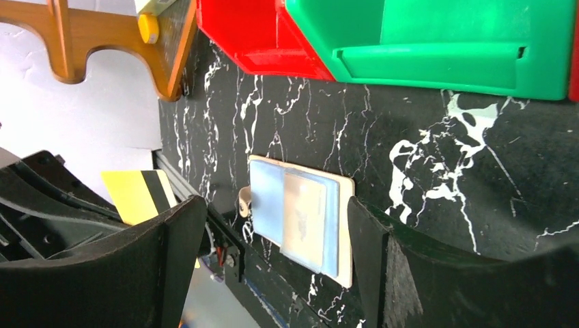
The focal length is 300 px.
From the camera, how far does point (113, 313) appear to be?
70 millimetres

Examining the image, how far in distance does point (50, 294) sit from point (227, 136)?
369 millimetres

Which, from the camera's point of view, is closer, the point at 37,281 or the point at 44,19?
the point at 37,281

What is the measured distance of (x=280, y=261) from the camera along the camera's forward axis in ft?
1.200

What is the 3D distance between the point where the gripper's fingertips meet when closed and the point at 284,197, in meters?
0.160

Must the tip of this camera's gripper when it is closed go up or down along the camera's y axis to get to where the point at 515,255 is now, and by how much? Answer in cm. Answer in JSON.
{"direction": "down", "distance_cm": 3.2}

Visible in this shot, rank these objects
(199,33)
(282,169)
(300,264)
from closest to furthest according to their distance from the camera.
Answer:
(282,169) → (300,264) → (199,33)

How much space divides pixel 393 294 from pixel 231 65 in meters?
0.346

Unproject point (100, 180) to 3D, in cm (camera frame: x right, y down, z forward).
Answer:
(-42.8, 3.1, 66.2)

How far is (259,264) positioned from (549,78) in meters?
0.377

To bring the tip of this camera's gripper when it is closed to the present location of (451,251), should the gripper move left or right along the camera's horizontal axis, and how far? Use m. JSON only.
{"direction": "right", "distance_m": 0.050}

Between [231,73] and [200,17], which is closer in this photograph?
[200,17]

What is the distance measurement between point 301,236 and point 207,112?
25.9 centimetres

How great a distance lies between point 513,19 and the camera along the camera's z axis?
0.146m

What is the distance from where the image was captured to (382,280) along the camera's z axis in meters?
0.095

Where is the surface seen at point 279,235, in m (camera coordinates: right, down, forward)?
(-0.012, 0.077, 0.336)

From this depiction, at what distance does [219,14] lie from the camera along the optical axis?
0.816 ft

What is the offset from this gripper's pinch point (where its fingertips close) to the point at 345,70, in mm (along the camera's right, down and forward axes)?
(43, -78, 37)

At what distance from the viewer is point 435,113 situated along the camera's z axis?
0.613 ft

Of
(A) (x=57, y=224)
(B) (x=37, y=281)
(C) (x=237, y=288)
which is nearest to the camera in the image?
(B) (x=37, y=281)

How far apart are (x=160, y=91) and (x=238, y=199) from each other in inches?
9.18

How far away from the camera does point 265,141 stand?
342 millimetres

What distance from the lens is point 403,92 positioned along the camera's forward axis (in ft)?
0.660

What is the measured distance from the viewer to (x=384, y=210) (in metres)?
0.231

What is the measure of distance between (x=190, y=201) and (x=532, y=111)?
0.568ft

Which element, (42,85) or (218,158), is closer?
(218,158)

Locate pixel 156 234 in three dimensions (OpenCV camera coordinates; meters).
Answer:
(-0.042, 0.021, 0.093)
